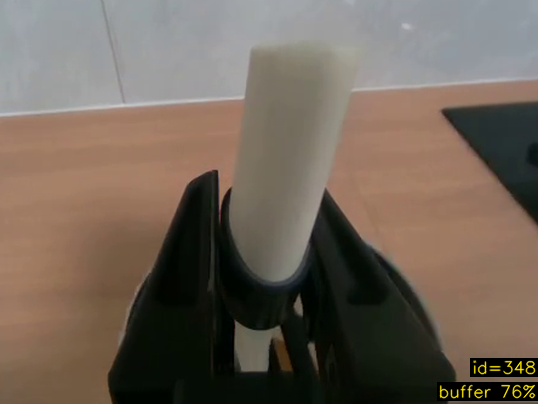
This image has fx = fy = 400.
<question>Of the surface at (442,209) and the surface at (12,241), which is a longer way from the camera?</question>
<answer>The surface at (442,209).</answer>
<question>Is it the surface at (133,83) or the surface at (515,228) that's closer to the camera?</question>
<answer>The surface at (515,228).</answer>
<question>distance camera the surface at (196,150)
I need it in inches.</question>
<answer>Approx. 20.7 in.</answer>
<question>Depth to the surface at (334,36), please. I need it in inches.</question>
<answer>Approx. 24.4 in.</answer>
